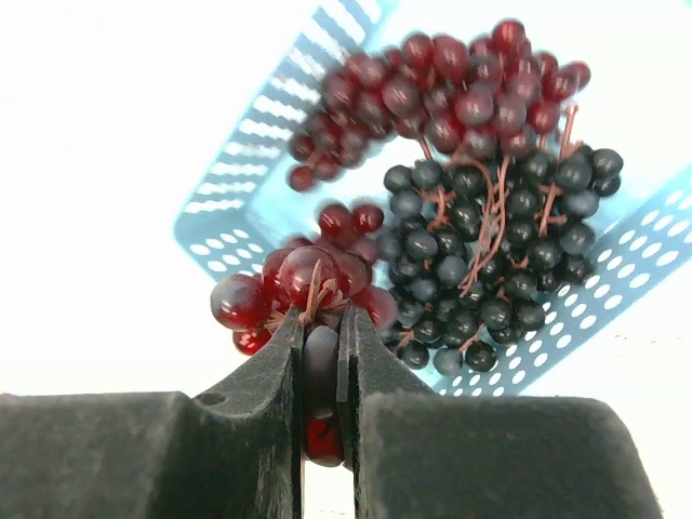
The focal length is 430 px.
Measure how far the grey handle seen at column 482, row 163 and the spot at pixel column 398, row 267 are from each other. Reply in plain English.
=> I don't see any grey handle in this image.
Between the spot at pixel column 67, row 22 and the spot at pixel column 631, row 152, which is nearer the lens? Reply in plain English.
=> The spot at pixel column 631, row 152, it seems.
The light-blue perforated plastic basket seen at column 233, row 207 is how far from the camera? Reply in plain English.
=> Looks like 293 millimeters.
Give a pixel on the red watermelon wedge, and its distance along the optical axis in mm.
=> This image doesn't seem to have a red watermelon wedge in it.
